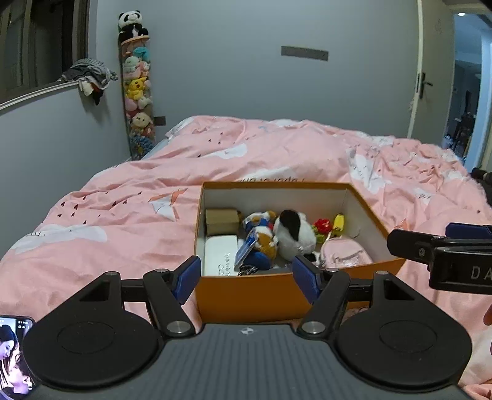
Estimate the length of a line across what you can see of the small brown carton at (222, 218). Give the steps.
Physical span: about 4.9 cm
Opposite edges: (222, 208), (224, 235)
Span in the image = sqrt((224 - 222)^2 + (235 - 208)^2) = 27 px
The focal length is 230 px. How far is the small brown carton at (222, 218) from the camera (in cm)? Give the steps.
Distance = focal length * physical span / span in the image = 230 * 4.9 / 27 = 41.7 cm
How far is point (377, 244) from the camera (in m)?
0.340
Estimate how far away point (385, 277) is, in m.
0.079
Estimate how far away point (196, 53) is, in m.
1.671
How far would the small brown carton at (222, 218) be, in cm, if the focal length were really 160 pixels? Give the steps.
Distance = focal length * physical span / span in the image = 160 * 4.9 / 27 = 29.0 cm
